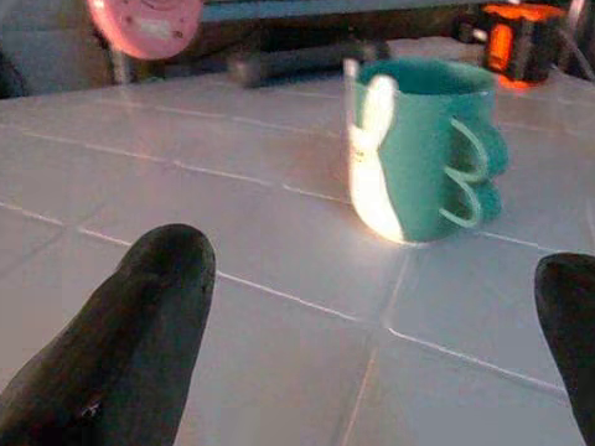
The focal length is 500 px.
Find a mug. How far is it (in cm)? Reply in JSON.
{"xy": [429, 151], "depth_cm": 25.3}
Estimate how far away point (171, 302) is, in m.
0.077
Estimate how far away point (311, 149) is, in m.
0.424
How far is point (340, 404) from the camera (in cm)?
20.0
